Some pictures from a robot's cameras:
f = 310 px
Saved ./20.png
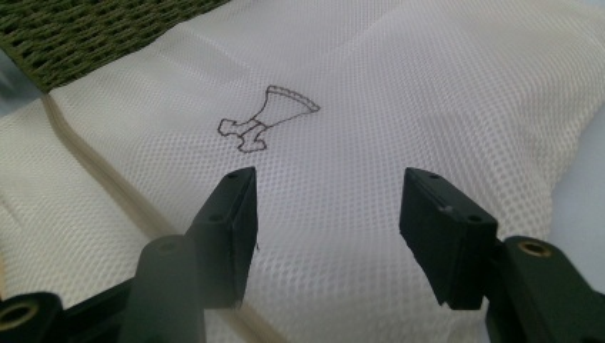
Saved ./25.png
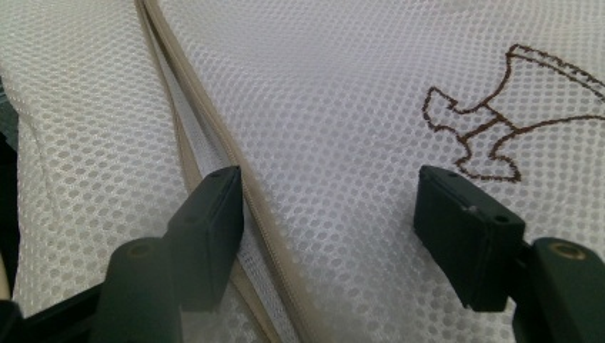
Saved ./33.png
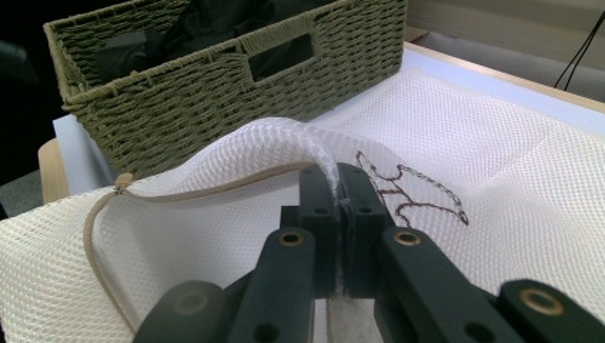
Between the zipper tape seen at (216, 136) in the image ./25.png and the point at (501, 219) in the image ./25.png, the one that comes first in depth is the point at (501, 219) in the image ./25.png.
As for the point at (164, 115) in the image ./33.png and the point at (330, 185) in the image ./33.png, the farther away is the point at (164, 115) in the image ./33.png.
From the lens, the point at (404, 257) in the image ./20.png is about 14.1 cm away.
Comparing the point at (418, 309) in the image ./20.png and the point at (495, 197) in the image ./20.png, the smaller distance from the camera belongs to the point at (418, 309) in the image ./20.png.
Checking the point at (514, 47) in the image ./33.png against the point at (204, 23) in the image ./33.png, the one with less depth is the point at (204, 23) in the image ./33.png.
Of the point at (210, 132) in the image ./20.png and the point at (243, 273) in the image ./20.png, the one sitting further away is the point at (210, 132) in the image ./20.png.
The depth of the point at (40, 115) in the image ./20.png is 27.2 cm.
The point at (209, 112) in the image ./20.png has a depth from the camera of 24.8 cm.
